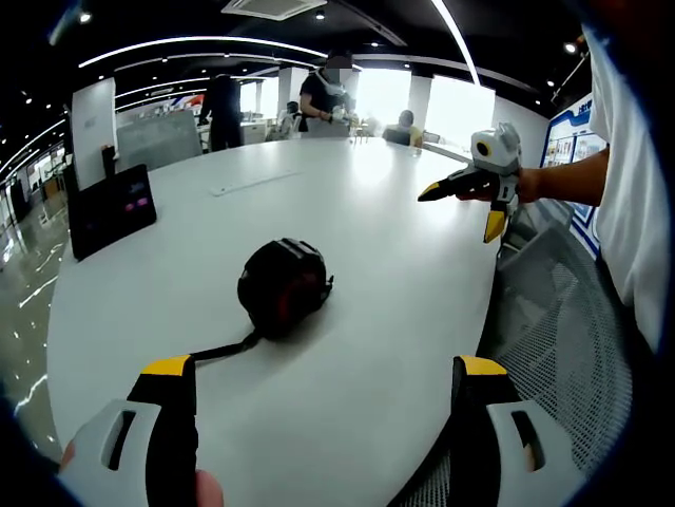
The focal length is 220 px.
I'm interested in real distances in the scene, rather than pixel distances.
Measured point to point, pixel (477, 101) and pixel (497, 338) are 5.94m apart.
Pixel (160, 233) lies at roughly 0.35m from the camera.
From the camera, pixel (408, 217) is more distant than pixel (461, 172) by 0.18m.
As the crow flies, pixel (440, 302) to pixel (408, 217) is 0.26m.
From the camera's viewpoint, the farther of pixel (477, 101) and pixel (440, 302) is pixel (477, 101).
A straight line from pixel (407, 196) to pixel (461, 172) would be 0.29m long.
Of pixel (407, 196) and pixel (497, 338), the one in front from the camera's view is pixel (497, 338).
